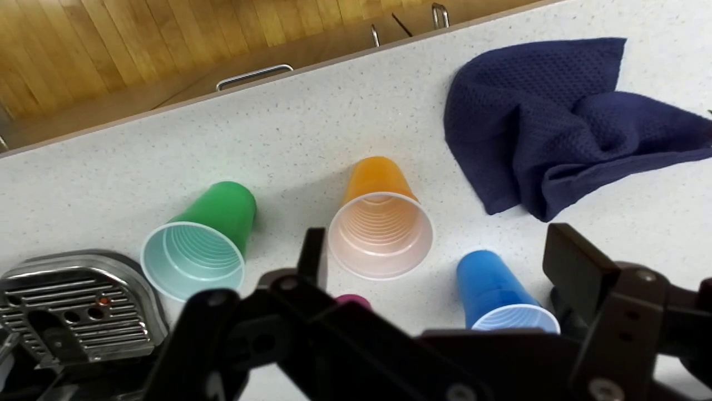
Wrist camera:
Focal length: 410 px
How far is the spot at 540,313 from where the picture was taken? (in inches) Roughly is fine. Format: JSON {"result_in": 16}
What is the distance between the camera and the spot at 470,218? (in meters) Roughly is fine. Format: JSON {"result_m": 0.48}
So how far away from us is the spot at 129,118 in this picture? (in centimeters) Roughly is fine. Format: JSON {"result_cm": 42}
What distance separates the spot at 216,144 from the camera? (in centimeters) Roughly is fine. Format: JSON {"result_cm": 43}
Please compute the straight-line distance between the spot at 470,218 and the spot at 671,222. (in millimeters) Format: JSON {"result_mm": 234}
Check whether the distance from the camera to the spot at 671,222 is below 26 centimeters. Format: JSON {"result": false}
